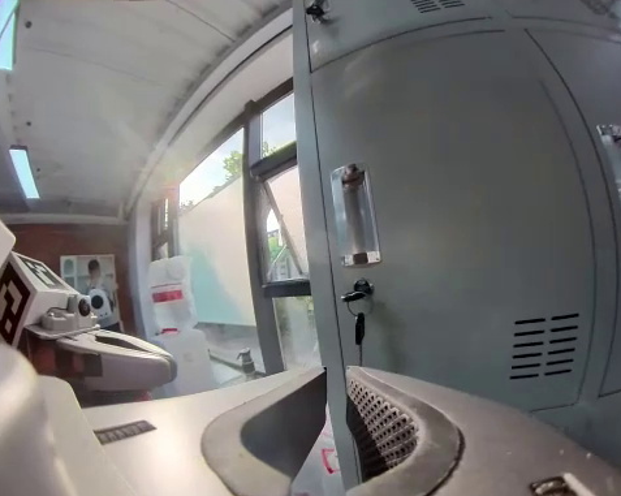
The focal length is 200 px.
> How far is the key seen at (357, 296) beyond the spot seen at (449, 234) as seen from the camera?
The key seen at (357, 296) is farther by 4 centimeters.
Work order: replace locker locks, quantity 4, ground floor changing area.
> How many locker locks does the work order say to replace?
The work order says to replace 4 locker locks.
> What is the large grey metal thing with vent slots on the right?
A metal locker or cabinet
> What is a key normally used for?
A key is normally used to lock or unlock something.
> Give an estimate of the distance between the spot at pixel (279, 285) and the spot seen at (449, 234).
About 117 centimeters apart.
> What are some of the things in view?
Grey lockers, a key, windows, a ceiling light, gripper jaws
> Need depth of the spot at pixel (279, 285) from the camera.
Depth: 124 centimeters.
